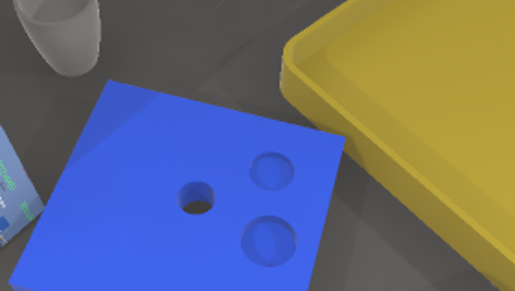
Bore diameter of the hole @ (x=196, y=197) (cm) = 3
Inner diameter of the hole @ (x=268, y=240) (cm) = 4
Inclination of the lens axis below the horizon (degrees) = 56
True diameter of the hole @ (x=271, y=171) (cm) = 3
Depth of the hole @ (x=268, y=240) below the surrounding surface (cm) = 1
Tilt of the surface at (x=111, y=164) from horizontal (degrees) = 0
